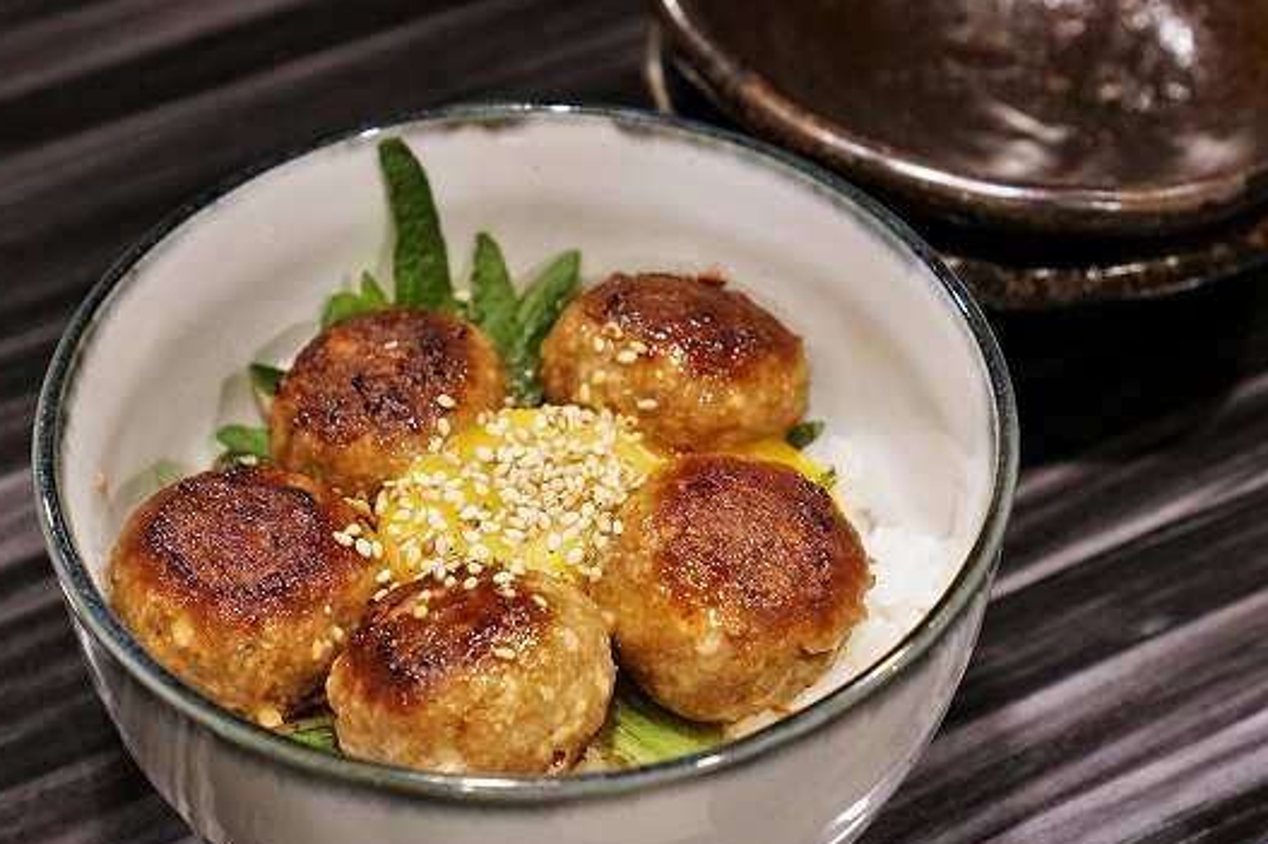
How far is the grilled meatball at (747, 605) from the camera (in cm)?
56.9
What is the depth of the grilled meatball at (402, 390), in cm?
60.0
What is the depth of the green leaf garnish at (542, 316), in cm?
63.5
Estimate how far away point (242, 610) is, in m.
0.567
